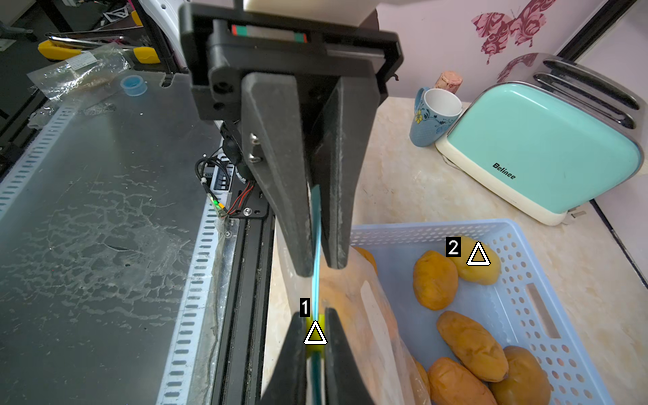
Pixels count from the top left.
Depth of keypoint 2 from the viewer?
14.7 in
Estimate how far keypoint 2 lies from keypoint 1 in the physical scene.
15.5 in
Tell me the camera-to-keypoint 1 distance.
3.4 in
